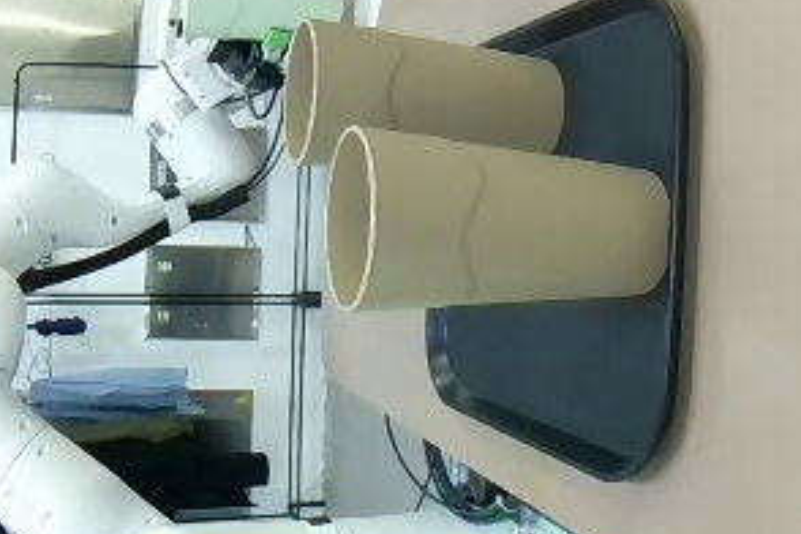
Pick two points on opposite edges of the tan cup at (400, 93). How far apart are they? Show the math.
True size ~ 17.1 cm
Edges: (284, 93), (562, 93)
Size in pixels = 562 - 284 = 278 px
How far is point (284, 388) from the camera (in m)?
4.45
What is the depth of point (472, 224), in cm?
43.4
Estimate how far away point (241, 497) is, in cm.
421.6
